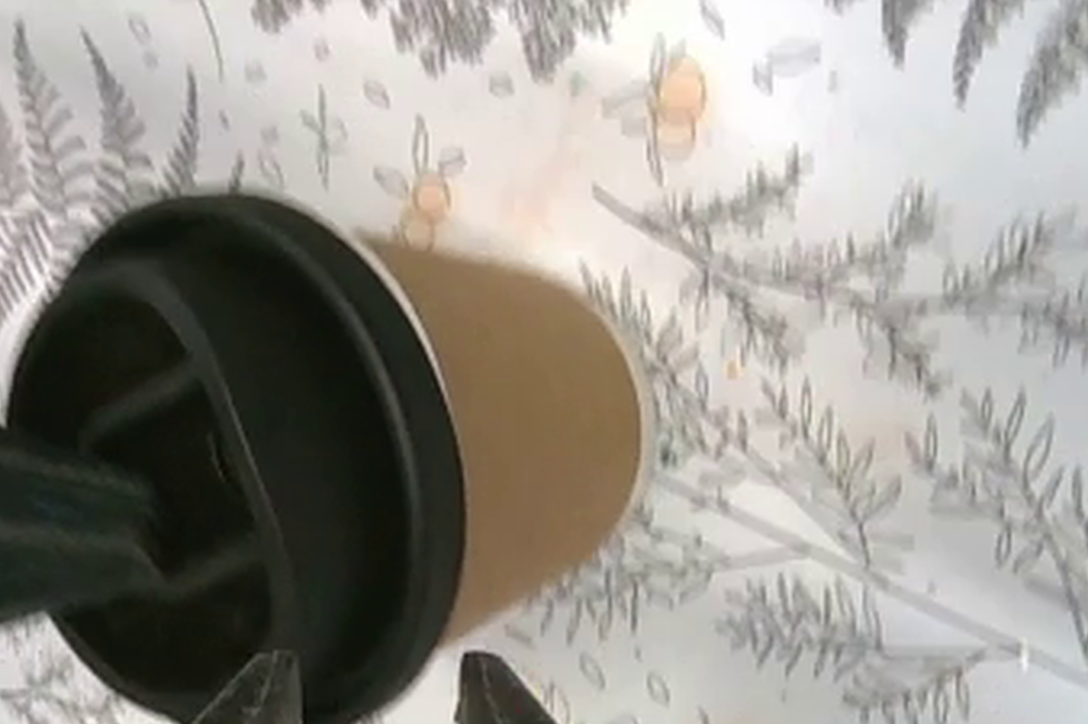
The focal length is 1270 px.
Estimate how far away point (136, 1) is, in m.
0.325
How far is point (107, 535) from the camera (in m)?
0.182
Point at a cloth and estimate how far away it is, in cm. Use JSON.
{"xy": [947, 88], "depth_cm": 21.1}
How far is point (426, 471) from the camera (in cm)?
17.1
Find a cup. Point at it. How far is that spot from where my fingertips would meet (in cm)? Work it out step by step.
Where the fingertips would meet: at (375, 685), depth ≈ 14.9 cm
Cup: at (381, 442), depth ≈ 17.4 cm
Ahead = object depth − fingertip depth = 17.4 − 14.9 = 2.5 cm
Right of the fingertips ≈ 0.1 cm
Down from the fingertips ≈ -3.0 cm
Total distance = √(ahead² + right² + down²) = √(2.5² + 0.1² + (-3.0)²) = 3.9 cm
